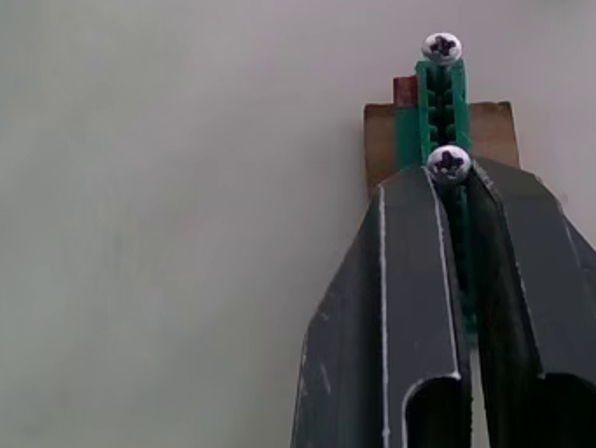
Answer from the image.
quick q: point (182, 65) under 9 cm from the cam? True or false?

false

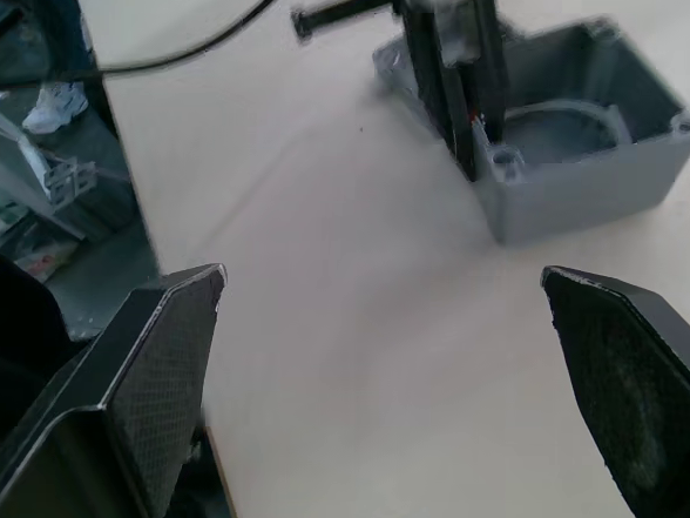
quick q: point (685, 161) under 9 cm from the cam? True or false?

false

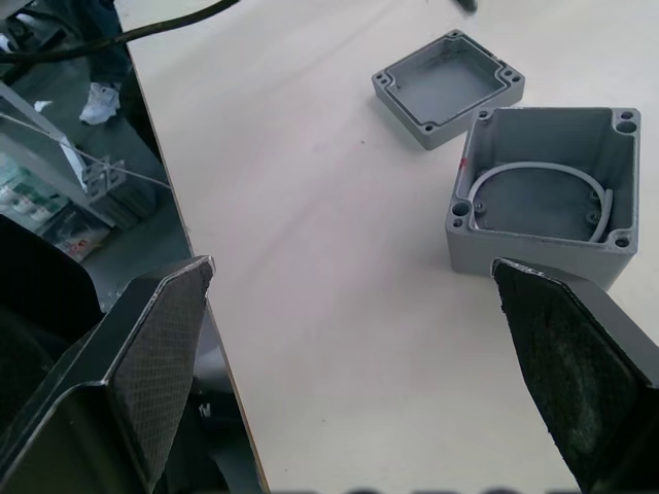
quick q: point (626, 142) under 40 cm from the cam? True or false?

true

